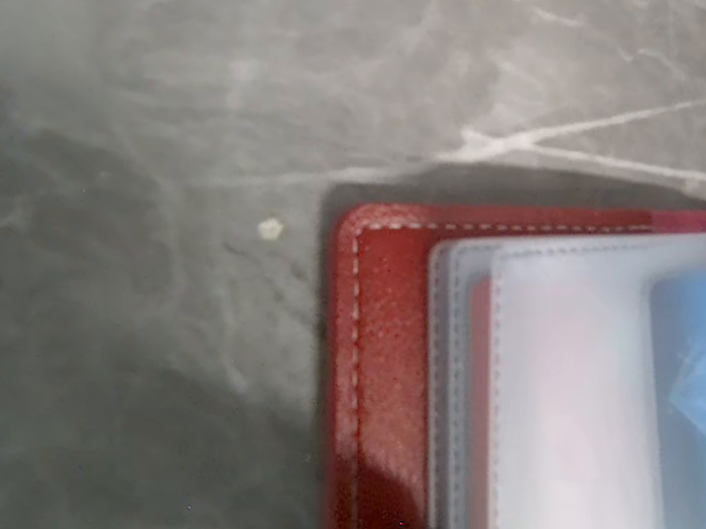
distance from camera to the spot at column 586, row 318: 10.4 centimeters
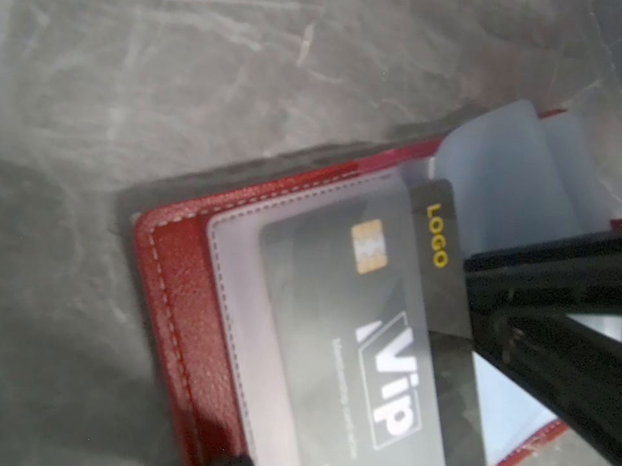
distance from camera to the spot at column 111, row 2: 8.2 centimeters
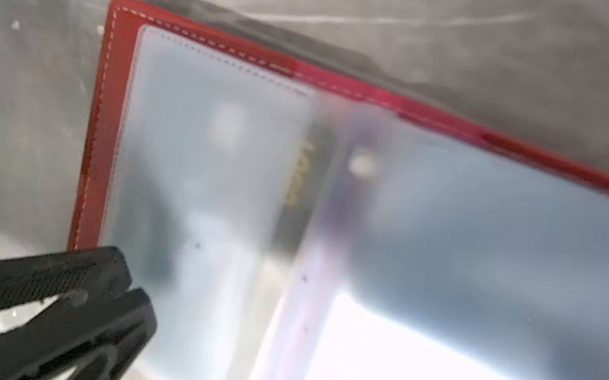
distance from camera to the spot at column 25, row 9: 15.2 centimeters
